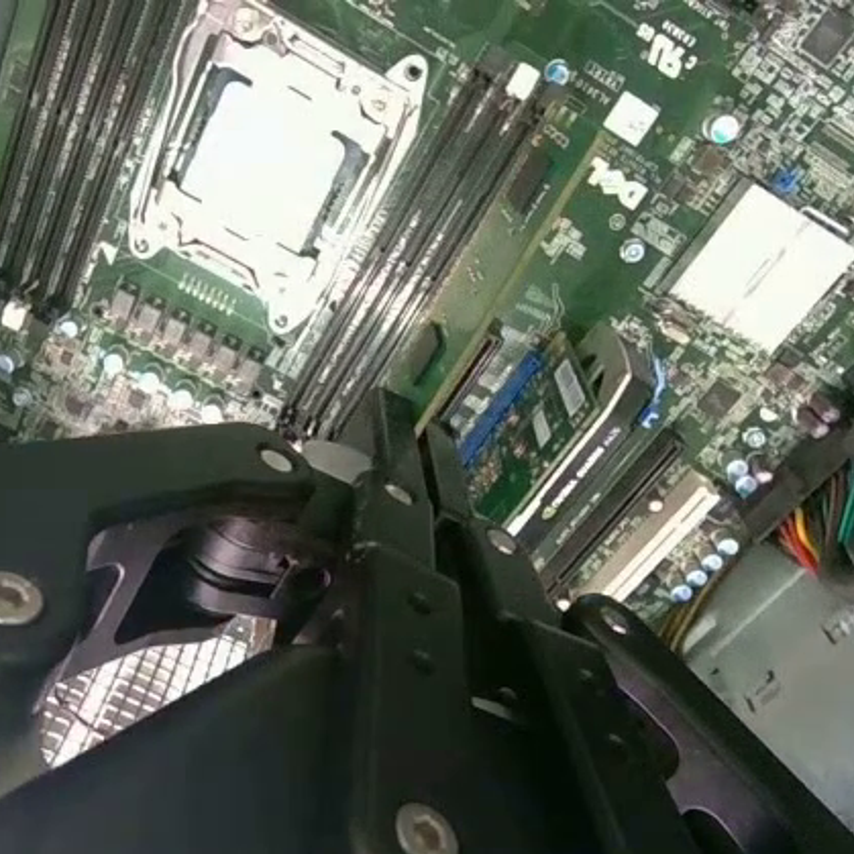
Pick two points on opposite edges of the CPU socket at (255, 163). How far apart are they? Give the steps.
Real span ≈ 7.9 cm
Edges: (151, 130), (380, 204)
Span in pixels = √((380 − 151)² + (204 − 130)²) = 241 px
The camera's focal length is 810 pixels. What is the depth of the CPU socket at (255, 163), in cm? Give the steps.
Distance = focal length × real span / span in pixels = 810 × 7.9 / 241 = 26.6 cm
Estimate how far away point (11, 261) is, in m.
0.29
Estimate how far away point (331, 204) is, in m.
0.27
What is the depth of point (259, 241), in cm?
27.6
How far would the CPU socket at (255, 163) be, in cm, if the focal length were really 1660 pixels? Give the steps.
Distance = focal length × real span / span in pixels = 1660 × 7.9 / 241 = 54.4 cm
